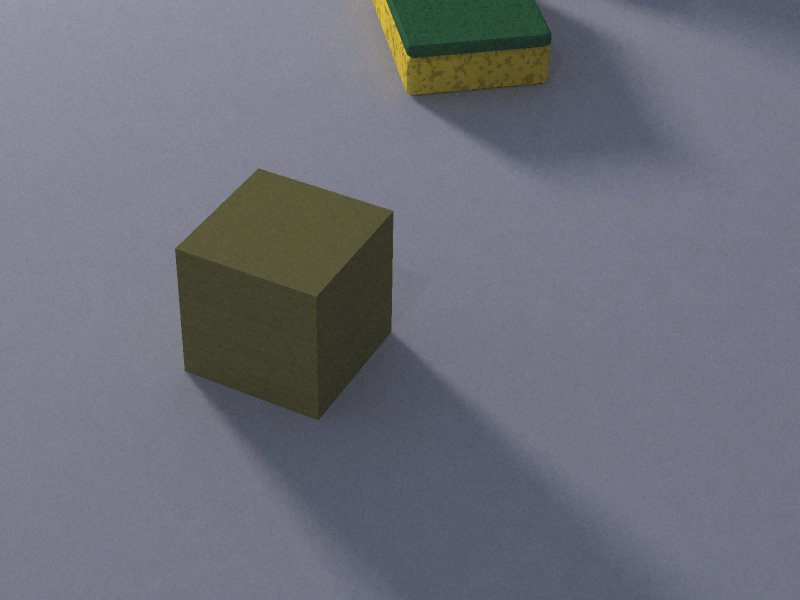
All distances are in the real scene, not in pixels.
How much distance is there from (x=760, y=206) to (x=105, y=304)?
262 millimetres

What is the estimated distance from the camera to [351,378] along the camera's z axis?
0.618 m

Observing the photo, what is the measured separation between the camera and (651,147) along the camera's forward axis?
0.737 meters

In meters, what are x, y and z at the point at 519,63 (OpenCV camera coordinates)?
(0.052, -0.103, 0.764)

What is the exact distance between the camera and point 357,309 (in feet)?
1.981

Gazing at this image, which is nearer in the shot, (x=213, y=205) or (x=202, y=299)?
(x=202, y=299)

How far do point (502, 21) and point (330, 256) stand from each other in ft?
0.724

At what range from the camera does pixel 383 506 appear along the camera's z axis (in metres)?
0.571

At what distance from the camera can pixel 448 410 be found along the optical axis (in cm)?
60.7

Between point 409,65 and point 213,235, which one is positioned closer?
point 213,235

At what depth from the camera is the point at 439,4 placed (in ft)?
2.550

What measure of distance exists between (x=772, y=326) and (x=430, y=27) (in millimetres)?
212

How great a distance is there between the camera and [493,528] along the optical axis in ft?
1.850

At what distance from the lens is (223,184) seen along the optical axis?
71.1 cm

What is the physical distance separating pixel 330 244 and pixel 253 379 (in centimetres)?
5.6

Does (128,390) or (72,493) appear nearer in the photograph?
(72,493)

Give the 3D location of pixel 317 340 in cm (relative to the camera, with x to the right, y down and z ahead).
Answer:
(-2.7, 1.3, 58.0)

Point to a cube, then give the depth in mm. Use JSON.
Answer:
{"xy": [286, 291], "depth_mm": 574}
